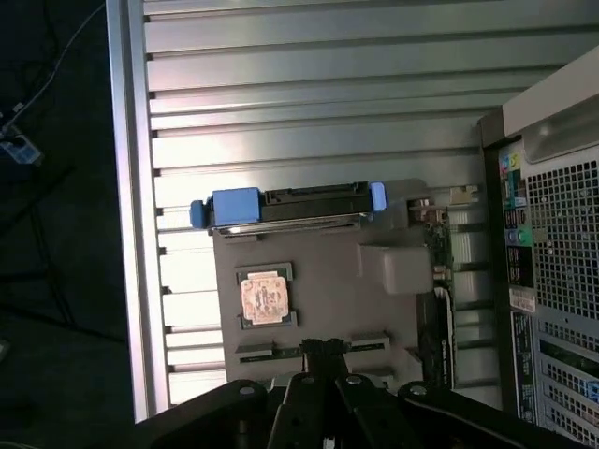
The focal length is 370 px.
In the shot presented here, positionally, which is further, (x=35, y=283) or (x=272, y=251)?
(x=35, y=283)

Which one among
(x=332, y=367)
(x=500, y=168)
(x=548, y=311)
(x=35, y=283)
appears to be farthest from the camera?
(x=35, y=283)

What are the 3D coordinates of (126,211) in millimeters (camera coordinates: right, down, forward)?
(-173, -17, 371)

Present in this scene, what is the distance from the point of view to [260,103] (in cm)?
37.5

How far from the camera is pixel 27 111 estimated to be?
119.3 centimetres

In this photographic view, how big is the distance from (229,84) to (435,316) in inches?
11.56

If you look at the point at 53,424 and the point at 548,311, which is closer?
the point at 548,311

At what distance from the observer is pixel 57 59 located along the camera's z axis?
1.199 m

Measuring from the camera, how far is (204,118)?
1.224 feet

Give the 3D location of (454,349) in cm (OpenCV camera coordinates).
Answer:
(12.4, 9.6, 29.2)

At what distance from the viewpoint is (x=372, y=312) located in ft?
1.191

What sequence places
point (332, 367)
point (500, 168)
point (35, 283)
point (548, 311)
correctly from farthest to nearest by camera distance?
point (35, 283) > point (500, 168) > point (548, 311) > point (332, 367)

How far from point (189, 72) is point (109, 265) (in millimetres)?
978

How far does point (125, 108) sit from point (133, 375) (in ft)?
0.881

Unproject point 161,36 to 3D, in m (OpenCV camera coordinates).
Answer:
(-0.140, -0.197, 0.373)

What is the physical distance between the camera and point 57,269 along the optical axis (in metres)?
1.174

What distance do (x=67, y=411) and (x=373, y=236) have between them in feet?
4.247

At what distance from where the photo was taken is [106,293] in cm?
117.0

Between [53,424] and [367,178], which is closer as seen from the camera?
[367,178]

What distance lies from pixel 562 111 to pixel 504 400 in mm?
270

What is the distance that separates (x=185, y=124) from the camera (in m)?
0.373

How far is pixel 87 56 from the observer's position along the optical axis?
3.945 ft

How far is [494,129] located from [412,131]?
7.6 centimetres
